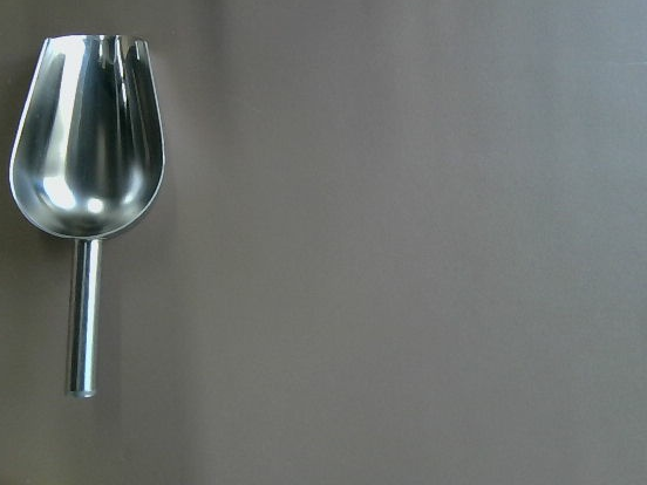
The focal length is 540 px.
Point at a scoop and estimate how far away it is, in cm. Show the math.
Position in the image: (88, 157)
Edge pixels: (11, 191), (132, 224)
Size in the image = sqrt((132 - 11)^2 + (224 - 191)^2) = 125 px
Actual size ≈ 7.6 cm
Distance = focal length * actual size / size in the image = 540 * 7.6 / 125 = 32.8 cm
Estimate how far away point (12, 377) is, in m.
0.38
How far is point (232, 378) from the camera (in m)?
0.38
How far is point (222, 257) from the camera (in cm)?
38.0
